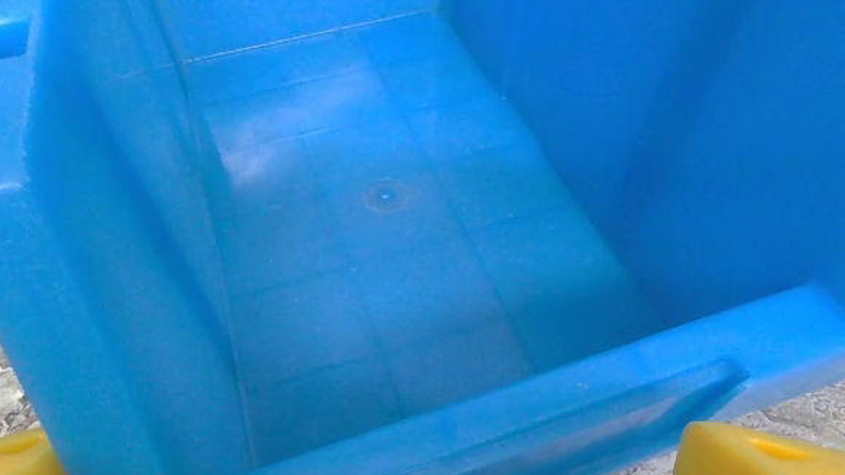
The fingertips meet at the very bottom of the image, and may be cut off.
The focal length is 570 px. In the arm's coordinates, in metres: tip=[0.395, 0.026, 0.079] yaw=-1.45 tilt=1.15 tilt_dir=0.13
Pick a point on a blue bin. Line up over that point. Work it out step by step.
Blue bin: at (370, 213)
Where the gripper would land: (394, 466)
Error right in the picture ~ -0.010 m
Error up in the picture ~ 0.108 m
Picture right, in the arm's axes = (cos(yaw), sin(yaw)) = (cos(-1.45), sin(-1.45)) = (0.121, -0.993)
Picture up, in the arm's axes = (-sin(yaw), cos(yaw)) = (0.993, 0.121)
Move = error right * picture right + error up * picture up = -0.010 * (0.121, -0.993) + 0.108 * (0.993, 0.121) = (0.106, 0.023) m
Target = tip + move = (0.395, 0.026) + (0.106, 0.023) = (0.501, 0.049) m
Distance to move = sqrt(0.106**2 + 0.023**2) = 0.108 m
Already lined up (within 0.02 m)? 0.108 >= 0.02, so no
